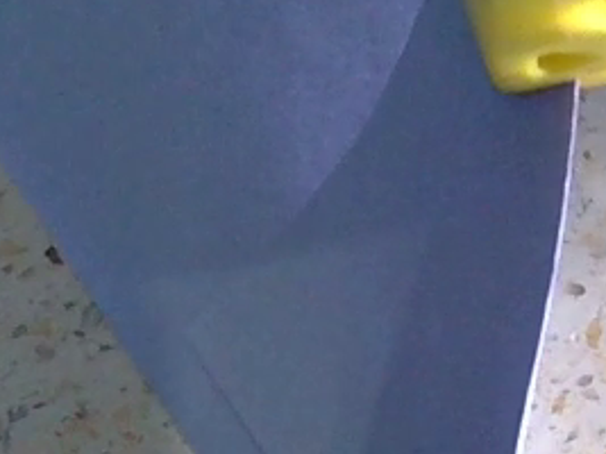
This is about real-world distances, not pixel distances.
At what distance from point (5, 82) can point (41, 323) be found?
1.57 inches

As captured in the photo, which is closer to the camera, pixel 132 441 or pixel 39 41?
pixel 132 441

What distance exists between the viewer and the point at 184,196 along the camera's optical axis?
12.9 cm

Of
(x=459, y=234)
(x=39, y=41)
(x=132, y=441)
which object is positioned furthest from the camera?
(x=39, y=41)

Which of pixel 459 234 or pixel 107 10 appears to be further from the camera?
pixel 107 10

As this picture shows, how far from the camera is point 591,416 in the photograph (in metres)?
0.11

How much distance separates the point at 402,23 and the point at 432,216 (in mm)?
25

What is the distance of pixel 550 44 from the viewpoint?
0.200 ft

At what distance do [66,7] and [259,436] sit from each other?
0.238ft

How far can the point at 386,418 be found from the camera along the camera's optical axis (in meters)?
0.11

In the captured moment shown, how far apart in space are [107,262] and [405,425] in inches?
2.08

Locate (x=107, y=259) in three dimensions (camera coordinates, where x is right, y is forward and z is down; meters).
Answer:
(-0.027, 0.134, 0.005)

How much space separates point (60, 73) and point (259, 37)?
3.6 centimetres

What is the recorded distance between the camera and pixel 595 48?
0.208ft

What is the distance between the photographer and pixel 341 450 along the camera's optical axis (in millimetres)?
108

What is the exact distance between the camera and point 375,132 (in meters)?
0.11

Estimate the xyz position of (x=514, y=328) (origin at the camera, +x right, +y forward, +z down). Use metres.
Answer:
(0.023, 0.095, 0.011)

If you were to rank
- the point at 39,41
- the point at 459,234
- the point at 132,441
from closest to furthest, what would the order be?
the point at 459,234
the point at 132,441
the point at 39,41

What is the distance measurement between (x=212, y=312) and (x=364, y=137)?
3.1 centimetres

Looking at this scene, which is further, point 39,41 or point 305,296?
point 39,41

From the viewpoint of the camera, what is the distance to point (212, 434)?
119mm

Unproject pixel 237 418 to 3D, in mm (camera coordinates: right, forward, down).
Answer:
(-8, 117, 25)

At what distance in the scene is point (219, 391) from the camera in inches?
4.70
